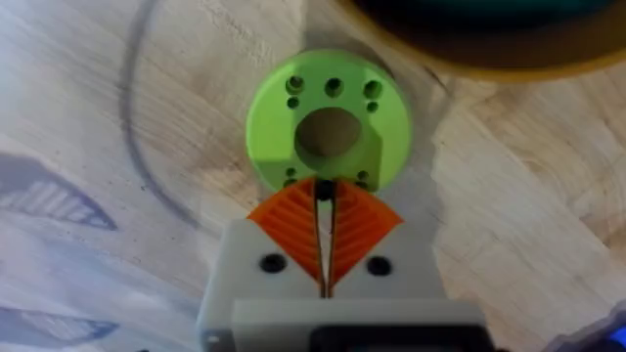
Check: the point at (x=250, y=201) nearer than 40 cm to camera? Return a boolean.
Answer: True
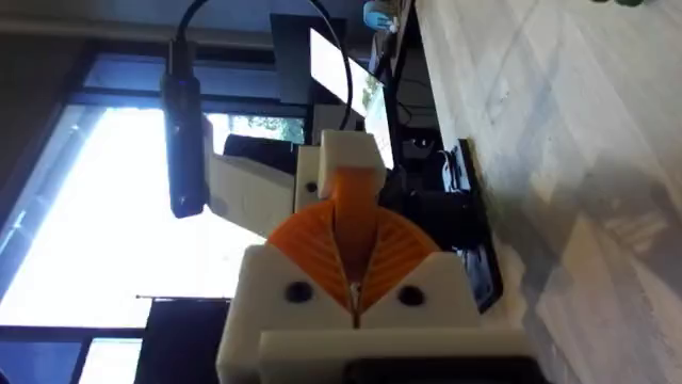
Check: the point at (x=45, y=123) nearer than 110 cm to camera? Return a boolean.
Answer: False
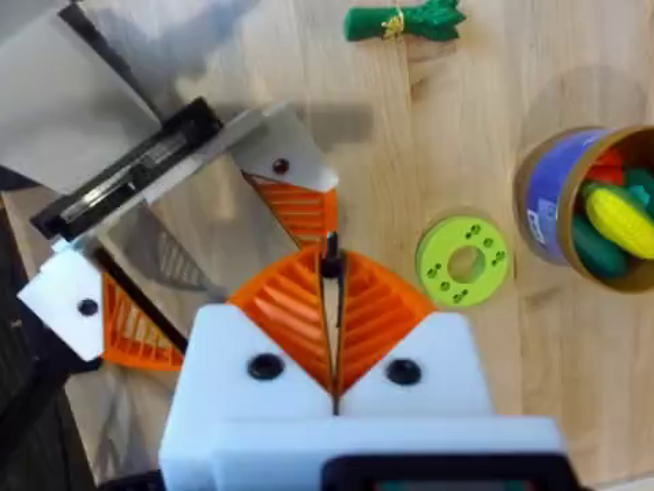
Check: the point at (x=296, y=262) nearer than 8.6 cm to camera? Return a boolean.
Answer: False
